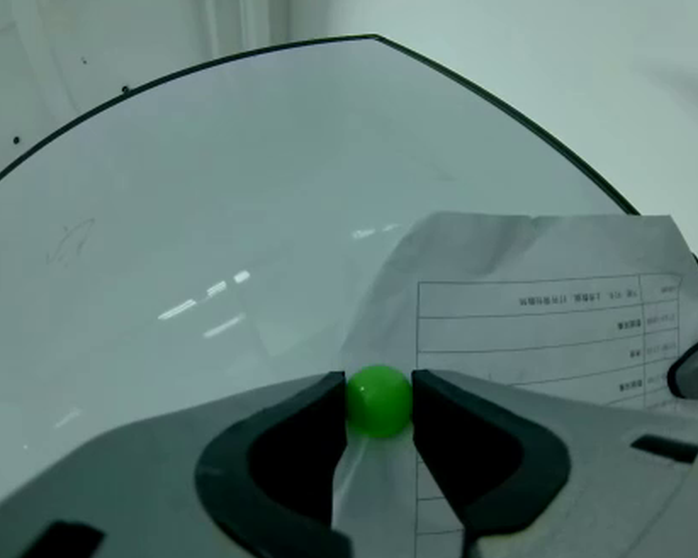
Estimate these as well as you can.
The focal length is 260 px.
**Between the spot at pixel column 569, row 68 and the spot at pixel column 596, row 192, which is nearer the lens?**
spot at pixel column 596, row 192

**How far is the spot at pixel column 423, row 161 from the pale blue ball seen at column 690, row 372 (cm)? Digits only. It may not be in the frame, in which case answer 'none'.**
none

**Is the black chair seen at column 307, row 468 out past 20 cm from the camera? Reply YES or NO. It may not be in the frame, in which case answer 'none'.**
none

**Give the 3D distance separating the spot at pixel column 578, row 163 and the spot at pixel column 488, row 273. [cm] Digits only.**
20.9

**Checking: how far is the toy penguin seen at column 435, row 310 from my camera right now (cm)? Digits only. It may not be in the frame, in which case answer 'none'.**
none

